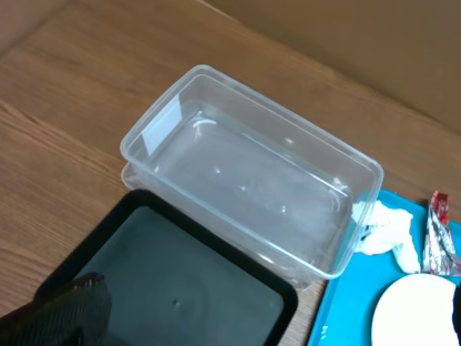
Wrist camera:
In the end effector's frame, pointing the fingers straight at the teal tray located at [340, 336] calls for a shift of 78 millimetres to the right and 351 millimetres down.
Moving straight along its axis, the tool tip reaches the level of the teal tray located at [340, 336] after 265 millimetres.
